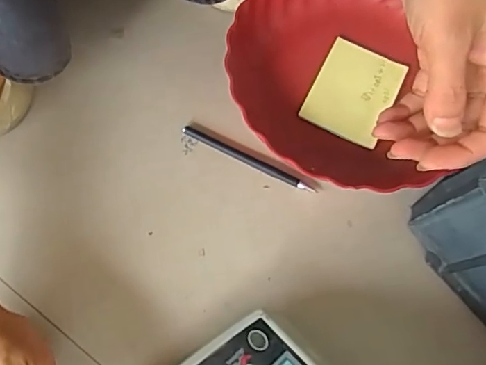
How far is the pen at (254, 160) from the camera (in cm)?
45.5
